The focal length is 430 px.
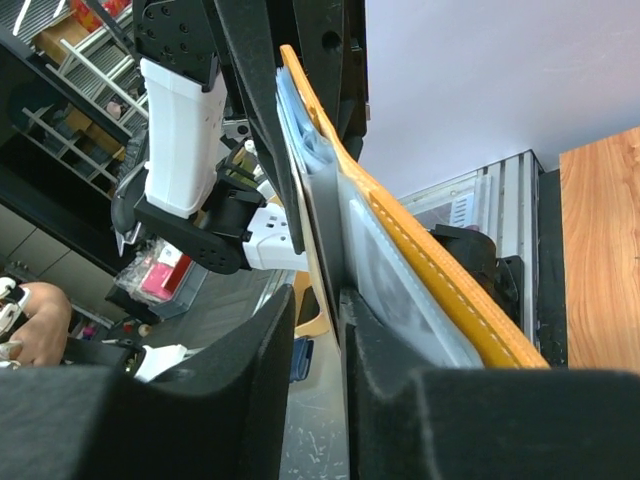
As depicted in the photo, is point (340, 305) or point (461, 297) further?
point (340, 305)

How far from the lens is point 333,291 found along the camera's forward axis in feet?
0.45

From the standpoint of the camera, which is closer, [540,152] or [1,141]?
[540,152]

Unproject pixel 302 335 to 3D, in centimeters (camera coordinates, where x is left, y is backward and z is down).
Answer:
(2.8, -72.0, 15.9)

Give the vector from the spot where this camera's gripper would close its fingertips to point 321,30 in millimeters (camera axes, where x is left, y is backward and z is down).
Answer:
(-1, -23, -103)

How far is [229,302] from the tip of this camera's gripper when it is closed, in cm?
302.9

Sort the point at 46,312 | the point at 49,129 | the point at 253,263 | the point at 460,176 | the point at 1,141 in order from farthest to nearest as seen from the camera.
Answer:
the point at 49,129
the point at 1,141
the point at 46,312
the point at 460,176
the point at 253,263

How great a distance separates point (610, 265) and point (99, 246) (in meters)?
4.21

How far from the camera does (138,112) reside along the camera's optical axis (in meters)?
4.06

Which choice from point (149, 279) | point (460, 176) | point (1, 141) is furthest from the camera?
point (1, 141)

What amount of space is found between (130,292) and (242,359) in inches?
149.76

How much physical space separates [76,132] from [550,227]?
452.7 centimetres

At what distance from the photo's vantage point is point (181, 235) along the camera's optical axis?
44.4cm

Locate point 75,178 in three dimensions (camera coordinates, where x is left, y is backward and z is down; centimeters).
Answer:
(229.8, -410.8, -58.0)

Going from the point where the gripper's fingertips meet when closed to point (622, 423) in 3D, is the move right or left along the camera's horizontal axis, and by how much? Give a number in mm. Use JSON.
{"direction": "right", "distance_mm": 22}

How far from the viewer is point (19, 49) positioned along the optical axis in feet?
12.17

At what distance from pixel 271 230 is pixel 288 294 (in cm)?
32.8

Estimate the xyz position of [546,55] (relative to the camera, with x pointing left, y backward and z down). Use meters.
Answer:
(-0.294, -0.542, -0.239)

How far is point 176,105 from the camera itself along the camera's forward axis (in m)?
0.33

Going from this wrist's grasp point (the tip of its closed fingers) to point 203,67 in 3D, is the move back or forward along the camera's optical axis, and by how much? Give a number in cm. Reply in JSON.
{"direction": "forward", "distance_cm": 14.7}

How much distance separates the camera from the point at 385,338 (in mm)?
95

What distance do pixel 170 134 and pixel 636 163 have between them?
53.3 cm

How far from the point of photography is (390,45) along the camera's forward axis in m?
0.60

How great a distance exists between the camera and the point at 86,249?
12.631 ft

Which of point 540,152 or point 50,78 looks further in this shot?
point 50,78

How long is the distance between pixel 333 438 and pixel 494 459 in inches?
23.06

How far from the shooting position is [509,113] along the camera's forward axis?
61.9cm
